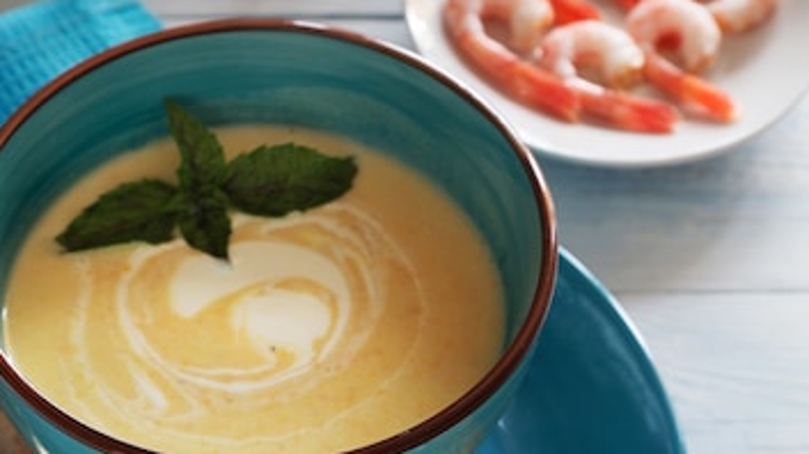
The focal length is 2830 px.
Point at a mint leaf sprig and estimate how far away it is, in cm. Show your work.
Pixel: (209, 191)
Endpoints: (56, 237), (354, 159)
Apparent size = √((354 - 56)² + (237 - 159)²) = 308 px
Physical size ≈ 7.5 cm
Distance from the camera = focal length × physical size / apparent size = 2830 × 7.5 / 308 = 68.9 cm
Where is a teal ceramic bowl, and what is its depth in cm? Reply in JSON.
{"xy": [294, 99], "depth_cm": 69.8}
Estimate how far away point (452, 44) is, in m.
0.804
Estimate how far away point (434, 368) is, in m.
0.657
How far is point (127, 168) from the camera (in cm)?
70.0
